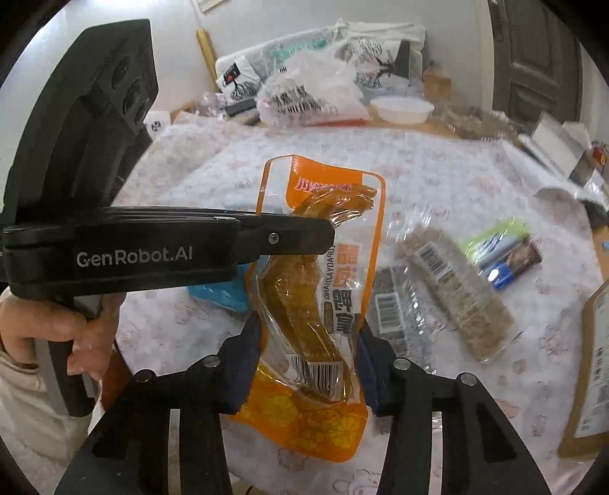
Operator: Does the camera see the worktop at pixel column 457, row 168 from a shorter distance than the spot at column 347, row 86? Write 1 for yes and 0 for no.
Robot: 1
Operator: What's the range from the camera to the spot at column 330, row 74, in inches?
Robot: ~13.6 inches
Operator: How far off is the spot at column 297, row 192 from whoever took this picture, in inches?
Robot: ~5.0 inches
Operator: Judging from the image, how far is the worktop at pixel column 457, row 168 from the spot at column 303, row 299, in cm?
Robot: ~30.2 centimeters
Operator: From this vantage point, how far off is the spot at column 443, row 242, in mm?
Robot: ~169 millimeters
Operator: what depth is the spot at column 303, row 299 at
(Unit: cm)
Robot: ~11.5 centimeters
